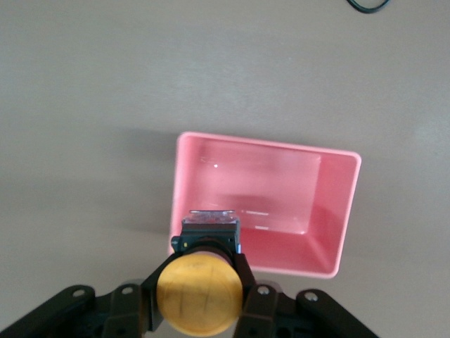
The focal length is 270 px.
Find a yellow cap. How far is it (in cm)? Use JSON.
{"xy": [199, 290], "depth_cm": 11.5}
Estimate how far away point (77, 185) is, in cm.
29.4
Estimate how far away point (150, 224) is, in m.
0.30
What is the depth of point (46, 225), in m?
0.30
